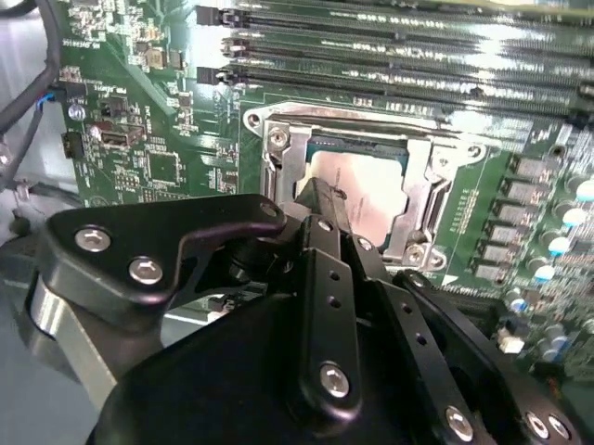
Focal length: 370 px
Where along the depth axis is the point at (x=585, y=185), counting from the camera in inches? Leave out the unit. 5.7
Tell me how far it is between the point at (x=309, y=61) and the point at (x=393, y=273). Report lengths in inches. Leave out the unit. 4.2
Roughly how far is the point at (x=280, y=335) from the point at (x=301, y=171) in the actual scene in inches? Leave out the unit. 3.9
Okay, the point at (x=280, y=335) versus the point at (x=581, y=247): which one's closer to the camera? point at (x=280, y=335)
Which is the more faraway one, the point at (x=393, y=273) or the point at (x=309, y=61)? point at (x=393, y=273)
